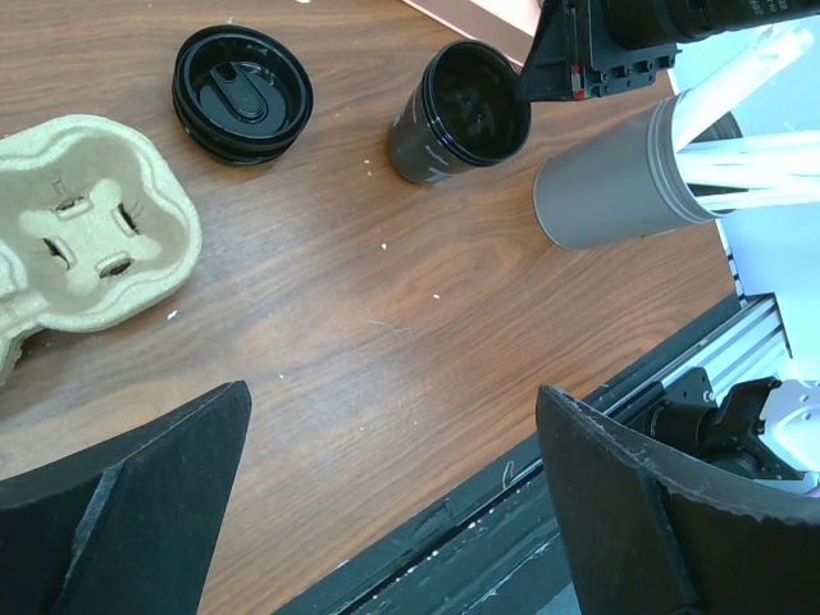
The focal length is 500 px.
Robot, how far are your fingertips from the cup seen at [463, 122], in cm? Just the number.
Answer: 32.0
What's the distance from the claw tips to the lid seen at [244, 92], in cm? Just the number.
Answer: 29.3
